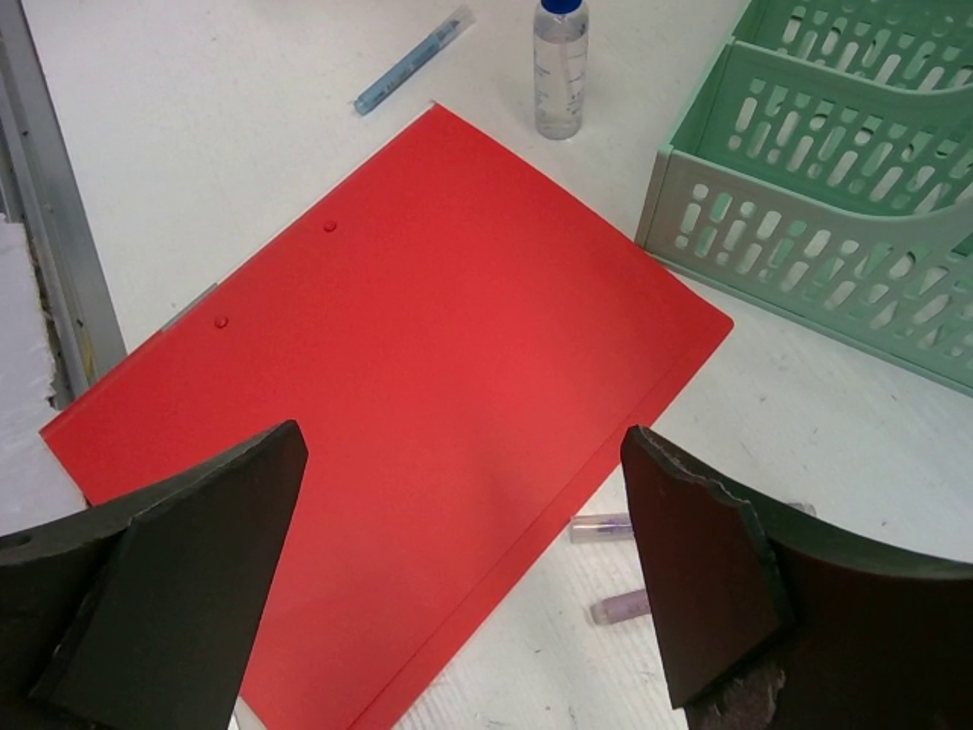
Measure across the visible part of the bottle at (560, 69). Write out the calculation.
Physical span ≈ 3.0 cm
Endpoints: (534, 69), (584, 69)
Apparent span = 584 - 534 = 50 px
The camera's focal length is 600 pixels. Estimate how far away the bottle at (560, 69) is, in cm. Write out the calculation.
Depth = focal length · physical span / apparent span = 600 · 3.0 / 50 = 36.0 cm
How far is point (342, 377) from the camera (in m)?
0.333
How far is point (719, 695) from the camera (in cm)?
9.1
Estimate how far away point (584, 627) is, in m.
0.285
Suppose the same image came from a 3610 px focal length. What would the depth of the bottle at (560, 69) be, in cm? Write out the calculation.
Depth = focal length · physical span / apparent span = 3610 · 3.0 / 50 = 216.6 cm
